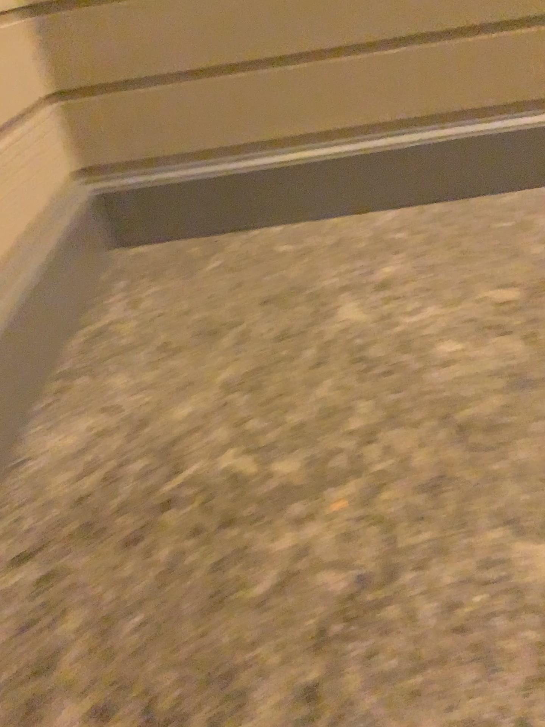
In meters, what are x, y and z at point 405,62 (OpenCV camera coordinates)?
(0.52, -1.14, 2.34)

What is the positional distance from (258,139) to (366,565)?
1.90 m

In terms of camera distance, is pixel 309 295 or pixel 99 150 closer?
pixel 309 295

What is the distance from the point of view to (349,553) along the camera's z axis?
45.9 inches

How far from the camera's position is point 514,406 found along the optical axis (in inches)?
57.1

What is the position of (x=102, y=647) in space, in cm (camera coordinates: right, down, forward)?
(-30, 52, 108)

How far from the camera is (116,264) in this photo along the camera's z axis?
245 cm

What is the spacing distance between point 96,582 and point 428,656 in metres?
0.64

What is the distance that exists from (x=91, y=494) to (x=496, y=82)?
215 centimetres

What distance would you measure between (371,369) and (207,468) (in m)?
0.54

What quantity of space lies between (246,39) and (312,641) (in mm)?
2131

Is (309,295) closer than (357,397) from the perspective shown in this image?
No

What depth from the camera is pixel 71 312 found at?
1.90 metres

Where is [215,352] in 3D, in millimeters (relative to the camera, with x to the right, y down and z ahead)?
(-169, -11, 1841)

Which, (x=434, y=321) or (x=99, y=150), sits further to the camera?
(x=99, y=150)

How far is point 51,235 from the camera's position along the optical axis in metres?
1.93

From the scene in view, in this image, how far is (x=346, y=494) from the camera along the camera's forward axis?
4.25ft

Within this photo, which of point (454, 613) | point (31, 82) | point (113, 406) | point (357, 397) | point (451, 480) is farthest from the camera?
point (31, 82)

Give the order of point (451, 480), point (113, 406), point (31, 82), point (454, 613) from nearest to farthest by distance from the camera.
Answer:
point (454, 613), point (451, 480), point (113, 406), point (31, 82)

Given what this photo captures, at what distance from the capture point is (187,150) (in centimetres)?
253

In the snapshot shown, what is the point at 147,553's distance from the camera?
4.06 feet

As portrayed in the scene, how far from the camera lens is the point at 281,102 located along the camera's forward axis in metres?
2.42

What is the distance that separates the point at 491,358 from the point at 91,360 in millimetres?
1194
